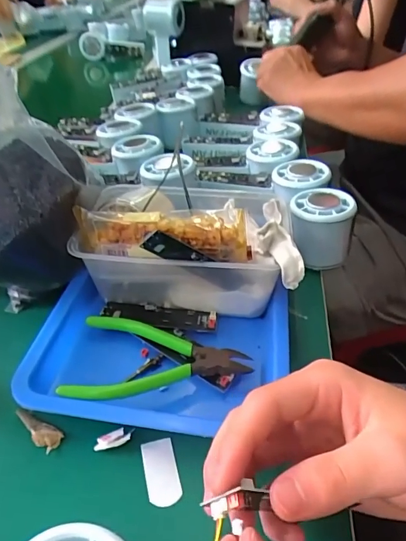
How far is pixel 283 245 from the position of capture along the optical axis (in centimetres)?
30.2

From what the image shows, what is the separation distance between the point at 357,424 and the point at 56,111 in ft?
5.16

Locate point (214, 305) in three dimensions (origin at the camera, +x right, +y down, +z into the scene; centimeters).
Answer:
(0.9, 2.8, 33.4)

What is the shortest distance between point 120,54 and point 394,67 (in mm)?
807

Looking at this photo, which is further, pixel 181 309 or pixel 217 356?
pixel 181 309

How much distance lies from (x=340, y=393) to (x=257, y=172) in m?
0.31

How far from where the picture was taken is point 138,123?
1.710 ft

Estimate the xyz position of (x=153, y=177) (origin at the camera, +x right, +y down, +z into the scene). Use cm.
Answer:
(-4.9, -9.2, 42.0)

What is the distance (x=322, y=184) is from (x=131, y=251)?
7.94 inches

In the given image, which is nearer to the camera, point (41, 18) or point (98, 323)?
point (98, 323)

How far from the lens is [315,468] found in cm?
17.5

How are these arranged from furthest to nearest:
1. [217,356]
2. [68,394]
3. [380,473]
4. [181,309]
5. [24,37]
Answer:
1. [24,37]
2. [181,309]
3. [217,356]
4. [68,394]
5. [380,473]

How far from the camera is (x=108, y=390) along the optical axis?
0.858 feet

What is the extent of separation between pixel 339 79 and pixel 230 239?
361 mm

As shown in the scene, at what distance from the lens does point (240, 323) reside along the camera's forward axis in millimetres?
341

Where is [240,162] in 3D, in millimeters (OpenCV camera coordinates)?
(43, -122, 480)

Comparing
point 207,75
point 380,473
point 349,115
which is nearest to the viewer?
point 380,473

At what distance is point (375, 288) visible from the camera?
24.17 inches

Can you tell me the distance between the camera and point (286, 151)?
17.99 inches

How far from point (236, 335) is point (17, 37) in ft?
4.29

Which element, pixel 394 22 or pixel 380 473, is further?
pixel 394 22

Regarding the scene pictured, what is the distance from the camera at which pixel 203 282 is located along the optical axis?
31.9cm

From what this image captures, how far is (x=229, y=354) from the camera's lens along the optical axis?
29.7 cm
